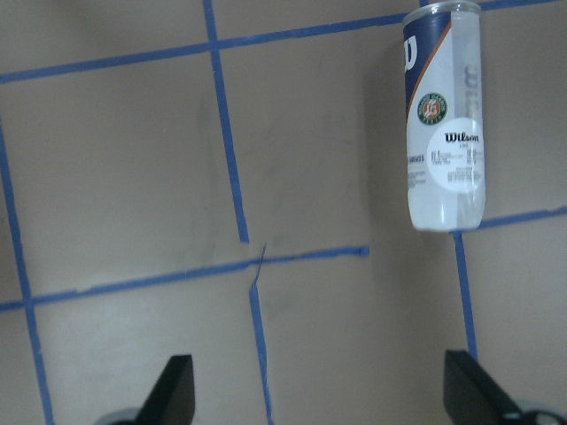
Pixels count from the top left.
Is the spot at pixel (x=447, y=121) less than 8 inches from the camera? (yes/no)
No.
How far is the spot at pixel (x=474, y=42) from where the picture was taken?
Approx. 15.8 inches.
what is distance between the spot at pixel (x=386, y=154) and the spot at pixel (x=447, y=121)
Approx. 3.2 inches.
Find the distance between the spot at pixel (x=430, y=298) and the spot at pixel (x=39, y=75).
Approx. 19.5 inches.
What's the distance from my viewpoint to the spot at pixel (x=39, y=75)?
Approx. 17.3 inches.
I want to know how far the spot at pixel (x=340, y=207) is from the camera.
Approx. 18.1 inches.
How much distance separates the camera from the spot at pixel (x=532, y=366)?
Approx. 18.7 inches.
